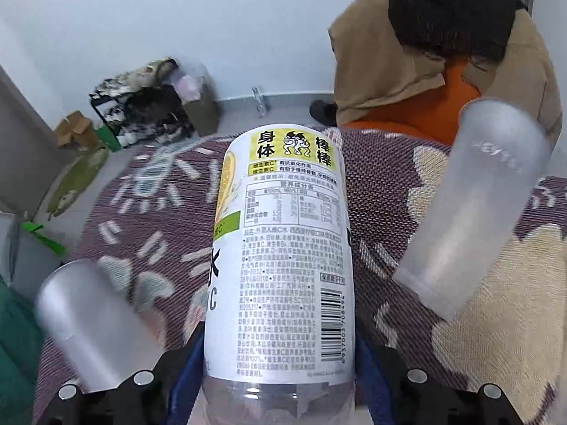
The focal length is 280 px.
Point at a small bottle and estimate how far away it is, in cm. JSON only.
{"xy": [279, 347], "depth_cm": 8.5}
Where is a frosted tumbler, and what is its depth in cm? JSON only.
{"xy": [498, 158], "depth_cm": 13.6}
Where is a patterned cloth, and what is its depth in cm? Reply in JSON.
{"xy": [149, 227], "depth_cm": 25.7}
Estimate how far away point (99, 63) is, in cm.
122.5
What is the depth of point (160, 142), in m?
1.565
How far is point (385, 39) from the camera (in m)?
0.488
